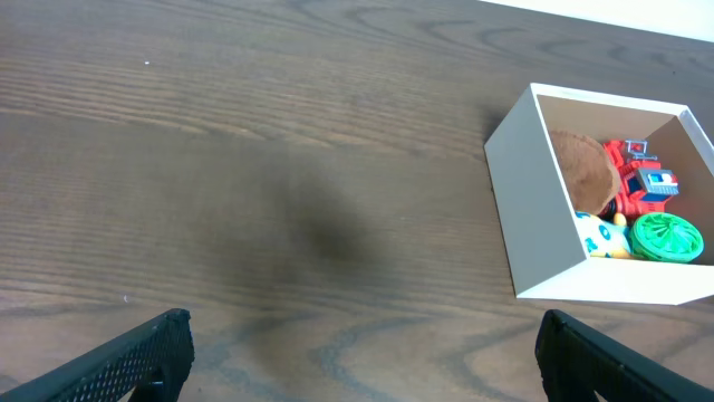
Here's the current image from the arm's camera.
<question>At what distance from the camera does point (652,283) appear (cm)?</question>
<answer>31.0 centimeters</answer>
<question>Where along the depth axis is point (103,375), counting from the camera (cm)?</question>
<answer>6.5 centimeters</answer>
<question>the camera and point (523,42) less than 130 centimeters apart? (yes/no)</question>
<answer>Yes</answer>
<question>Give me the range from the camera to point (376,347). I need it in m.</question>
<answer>0.306 meters</answer>
